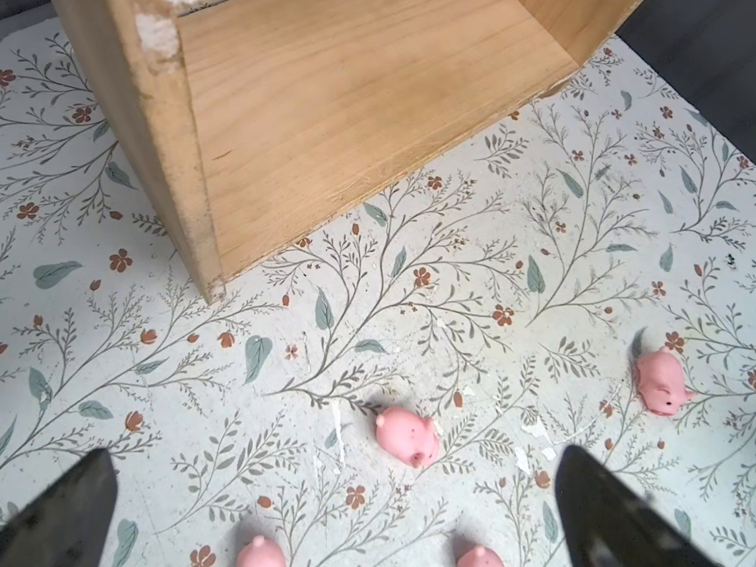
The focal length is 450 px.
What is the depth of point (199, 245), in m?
0.221
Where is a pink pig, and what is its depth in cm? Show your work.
Pixel: (407, 434)
Edges: (376, 417), (438, 452)
Size in pixels = sqrt((438 - 376)^2 + (452 - 417)^2) = 71 px
Real size ≈ 4.8 cm
Depth = focal length * real size / size in pixels = 450 * 4.8 / 71 = 30.4 cm
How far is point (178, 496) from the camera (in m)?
0.292
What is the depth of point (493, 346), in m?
0.368
